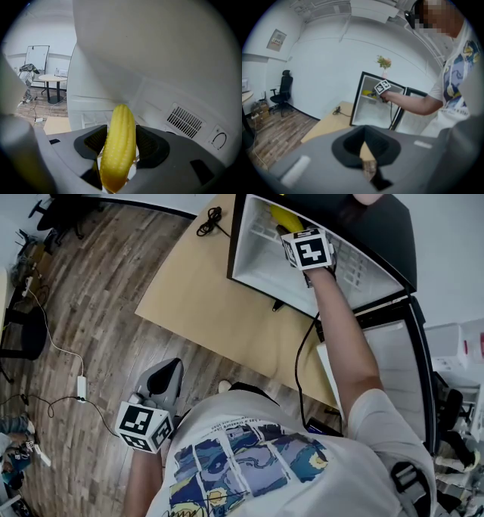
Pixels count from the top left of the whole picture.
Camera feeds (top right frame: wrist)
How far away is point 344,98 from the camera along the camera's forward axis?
115.2 centimetres

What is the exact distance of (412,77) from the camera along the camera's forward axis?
1230 millimetres

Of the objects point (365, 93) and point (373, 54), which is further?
point (373, 54)

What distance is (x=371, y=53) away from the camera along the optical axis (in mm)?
1060

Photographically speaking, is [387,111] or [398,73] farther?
[398,73]

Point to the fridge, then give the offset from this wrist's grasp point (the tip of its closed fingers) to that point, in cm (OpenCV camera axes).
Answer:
[368,112], offset (5.4, 13.3, 56.4)

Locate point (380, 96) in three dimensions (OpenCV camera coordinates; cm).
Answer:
(12.3, -0.7, 40.5)

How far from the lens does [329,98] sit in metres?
1.14

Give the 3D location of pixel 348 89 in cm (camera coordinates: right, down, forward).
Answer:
(-30.4, -14.3, 113.4)

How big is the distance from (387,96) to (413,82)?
61.36 inches

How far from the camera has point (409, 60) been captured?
116.2 centimetres

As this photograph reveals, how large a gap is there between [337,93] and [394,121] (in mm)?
1105

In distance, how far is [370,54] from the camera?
1.06 metres

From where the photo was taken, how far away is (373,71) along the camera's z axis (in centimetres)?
111.9

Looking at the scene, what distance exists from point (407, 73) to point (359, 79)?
4.176ft

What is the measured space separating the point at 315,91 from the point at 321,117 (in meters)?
0.65

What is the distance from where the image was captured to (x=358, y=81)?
1.12m
